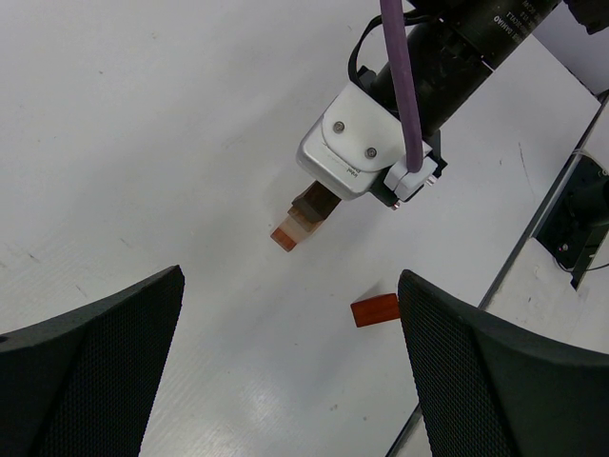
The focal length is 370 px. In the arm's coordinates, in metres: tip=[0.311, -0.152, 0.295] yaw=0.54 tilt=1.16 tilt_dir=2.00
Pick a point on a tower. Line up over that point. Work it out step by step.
Tower: pixel (297, 224)
Where the gripper would land: (235, 311)
Gap right in the picture ~ 0.053 m
Gap up in the picture ~ 0.087 m
Picture right, in the arm's axes = (cos(yaw), sin(yaw)) = (cos(0.54), sin(0.54)) = (0.858, 0.514)
Picture up, in the arm's axes = (-sin(yaw), cos(yaw)) = (-0.514, 0.858)
Move = gap right * picture right + gap up * picture up = 0.053 * (0.858, 0.514) + 0.087 * (-0.514, 0.858) = (0.001, 0.102) m
New position = tip + move = (0.311, -0.152) + (0.001, 0.102) = (0.312, -0.050) m
Distance to move = sqrt(0.001**2 + 0.102**2) = 0.102 m
Lined up already (within 0.02 m)? 0.102 >= 0.02, so no
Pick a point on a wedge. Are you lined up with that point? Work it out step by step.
Wedge: pixel (373, 308)
Where the gripper would land: (235, 311)
Gap right in the picture ~ 0.160 m
Gap up in the picture ~ 0.006 m
Picture right, in the arm's axes = (cos(yaw), sin(yaw)) = (cos(0.54), sin(0.54)) = (0.858, 0.514)
Picture up, in the arm's axes = (-sin(yaw), cos(yaw)) = (-0.514, 0.858)
Move = gap right * picture right + gap up * picture up = 0.160 * (0.858, 0.514) + 0.006 * (-0.514, 0.858) = (0.134, 0.087) m
New position = tip + move = (0.311, -0.152) + (0.134, 0.087) = (0.445, -0.065) m
Distance to move = sqrt(0.134**2 + 0.087**2) = 0.160 m
Lined up (within 0.02 m)? 0.160 >= 0.02, so no
